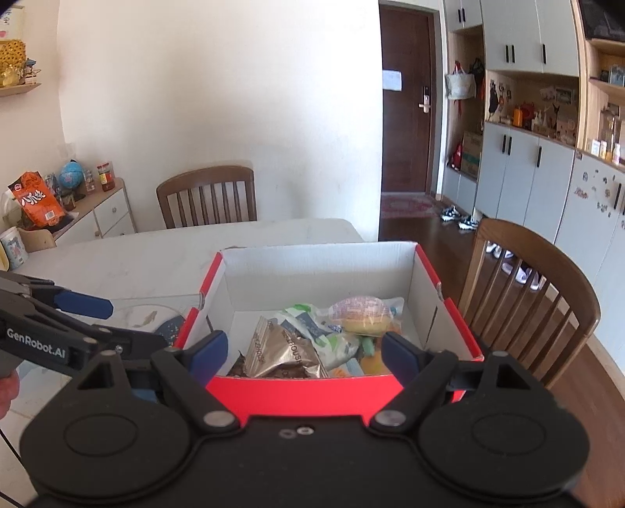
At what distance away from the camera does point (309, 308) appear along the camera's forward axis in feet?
1.25

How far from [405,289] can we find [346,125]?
1.03 metres

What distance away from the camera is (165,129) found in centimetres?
112.2

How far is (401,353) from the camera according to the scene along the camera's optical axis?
112 millimetres

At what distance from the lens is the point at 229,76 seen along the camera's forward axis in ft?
3.38

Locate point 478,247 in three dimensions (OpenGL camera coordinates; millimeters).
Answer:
(485, 55, -715)

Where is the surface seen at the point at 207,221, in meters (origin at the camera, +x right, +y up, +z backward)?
(-0.469, 0.216, -1.325)

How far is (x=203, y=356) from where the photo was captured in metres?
0.11

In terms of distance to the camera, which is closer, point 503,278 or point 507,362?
point 507,362

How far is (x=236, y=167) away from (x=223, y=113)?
258 millimetres

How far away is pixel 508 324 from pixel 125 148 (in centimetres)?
169.1

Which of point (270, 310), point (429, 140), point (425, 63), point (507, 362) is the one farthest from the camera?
point (429, 140)

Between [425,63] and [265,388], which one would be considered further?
[425,63]

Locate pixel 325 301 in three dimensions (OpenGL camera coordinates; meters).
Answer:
(0.029, -0.051, -0.431)

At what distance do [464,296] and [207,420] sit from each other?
0.91 metres

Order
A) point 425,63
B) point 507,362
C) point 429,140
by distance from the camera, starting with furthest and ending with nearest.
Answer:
point 429,140 → point 425,63 → point 507,362

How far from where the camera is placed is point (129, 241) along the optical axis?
68.9 cm

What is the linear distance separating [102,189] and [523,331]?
1807mm

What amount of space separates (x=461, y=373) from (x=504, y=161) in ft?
7.79

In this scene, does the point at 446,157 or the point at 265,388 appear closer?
the point at 265,388

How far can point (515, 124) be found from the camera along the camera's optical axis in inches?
65.04

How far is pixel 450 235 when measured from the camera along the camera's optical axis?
225.7cm

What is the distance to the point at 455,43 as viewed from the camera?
1.97 metres
